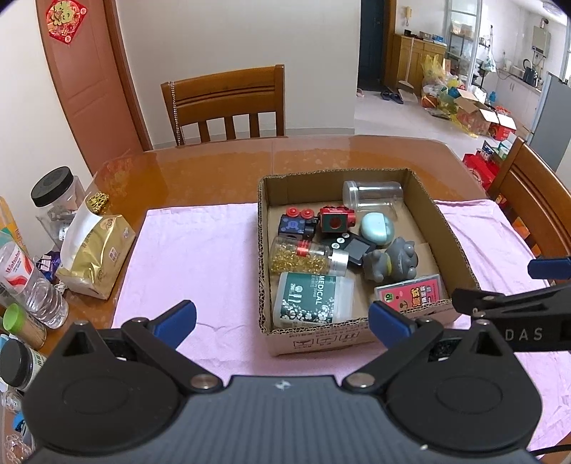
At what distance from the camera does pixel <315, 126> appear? 208.9 cm
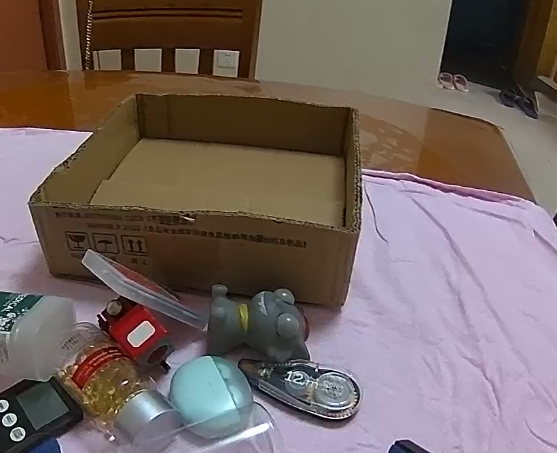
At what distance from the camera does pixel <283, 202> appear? 48.6 cm
